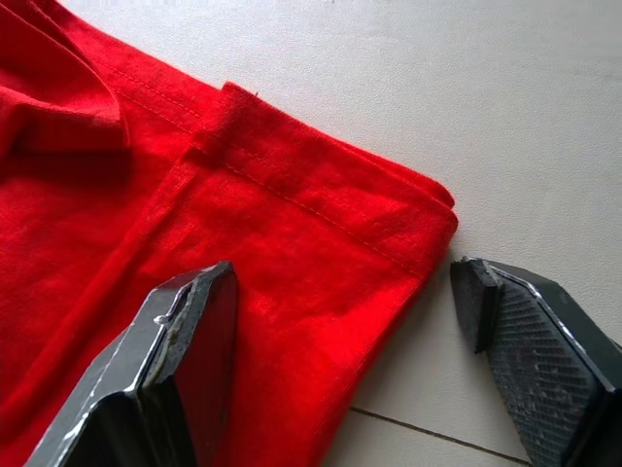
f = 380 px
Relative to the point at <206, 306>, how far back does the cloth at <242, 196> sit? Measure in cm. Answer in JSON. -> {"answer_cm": 3.5}
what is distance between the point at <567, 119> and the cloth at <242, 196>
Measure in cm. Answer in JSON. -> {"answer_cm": 10.3}
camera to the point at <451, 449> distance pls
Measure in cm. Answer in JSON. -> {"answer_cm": 8.8}
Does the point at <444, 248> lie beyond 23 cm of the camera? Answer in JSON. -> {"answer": false}
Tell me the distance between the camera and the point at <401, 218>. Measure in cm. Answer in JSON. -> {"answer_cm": 10.1}
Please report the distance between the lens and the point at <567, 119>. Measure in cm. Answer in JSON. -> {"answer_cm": 11.7}
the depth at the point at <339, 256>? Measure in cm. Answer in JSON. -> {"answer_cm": 10.2}
